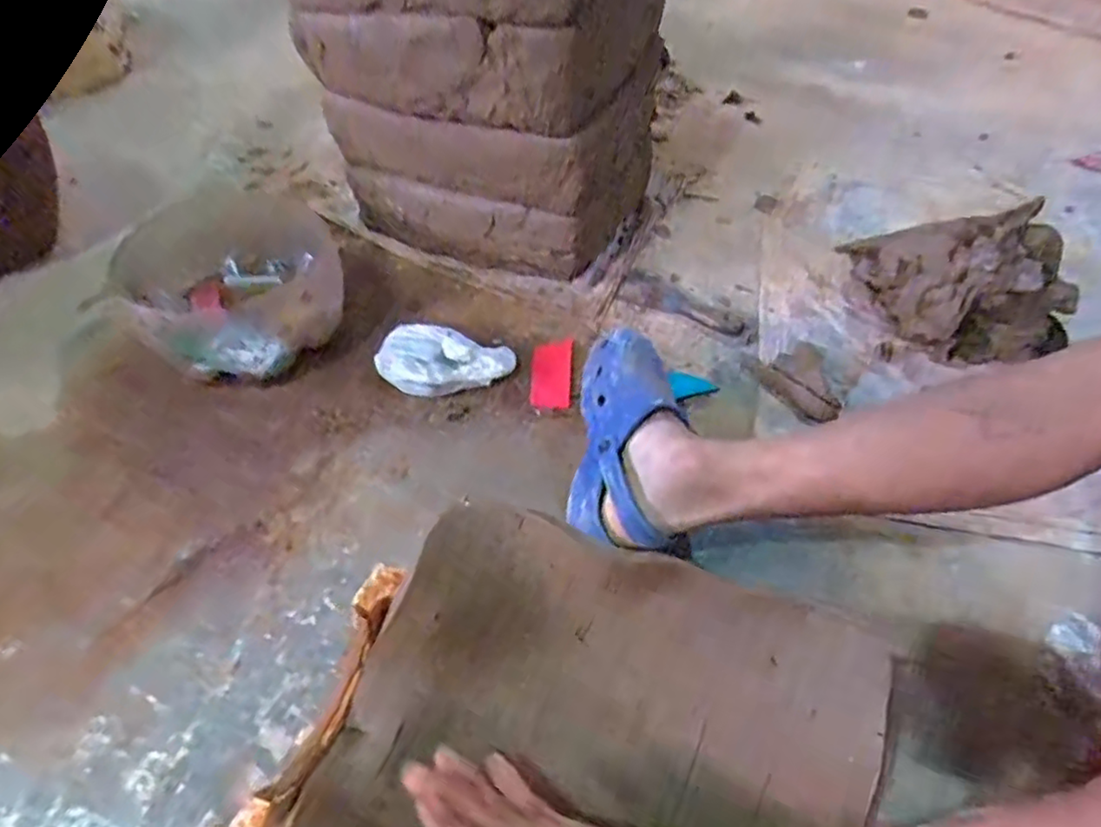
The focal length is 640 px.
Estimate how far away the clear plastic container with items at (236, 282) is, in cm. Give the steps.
Edges: (100, 292), (344, 291)
Physical size ~ 30.6 cm
Size in the image = sqrt((344 - 100)**2 + (292 - 291)**2) = 244 px
Depth = focal length * physical size / size in the image = 640 * 30.6 / 244 = 80.3 cm
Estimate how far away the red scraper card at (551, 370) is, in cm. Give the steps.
Edges: (552, 341), (549, 409)
Physical size ~ 8.2 cm
Size in the image = sqrt((552 - 549)**2 + (409 - 341)**2) = 68 px
Depth = focal length * physical size / size in the image = 640 * 8.2 / 68 = 77.2 cm
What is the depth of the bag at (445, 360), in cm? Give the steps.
Edges: (380, 346), (510, 374)
Physical size ~ 15.9 cm
Size in the image = sqrt((510 - 380)**2 + (374 - 346)**2) = 133 px
Depth = focal length * physical size / size in the image = 640 * 15.9 / 133 = 76.5 cm
